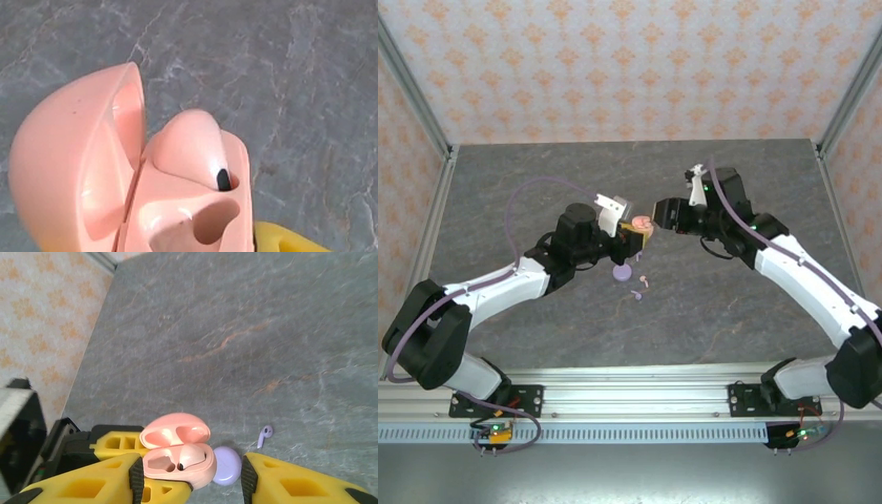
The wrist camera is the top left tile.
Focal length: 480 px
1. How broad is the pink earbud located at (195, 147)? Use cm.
Approx. 1.4 cm
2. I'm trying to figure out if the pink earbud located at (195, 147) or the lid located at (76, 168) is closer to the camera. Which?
The lid
